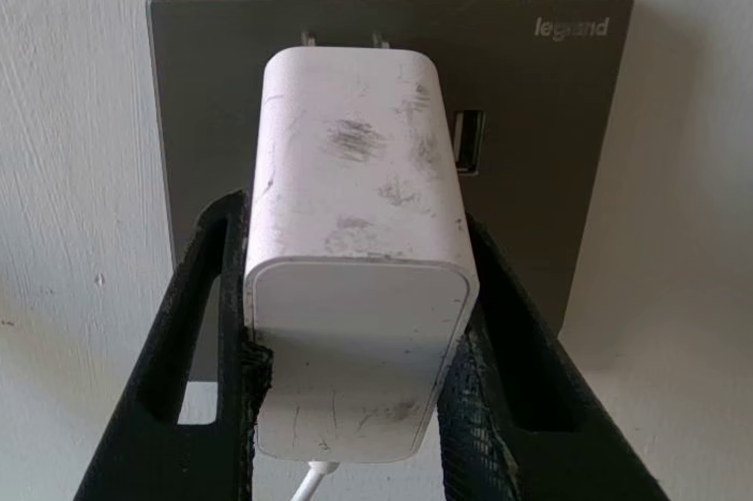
Suppose a gust pushed the wall socket rightward in the camera's view. Would that bring it nearer to the white adapter side to side? -> no
In the camera image, is it false that the white adapter isn't on the wall socket's left? -> yes
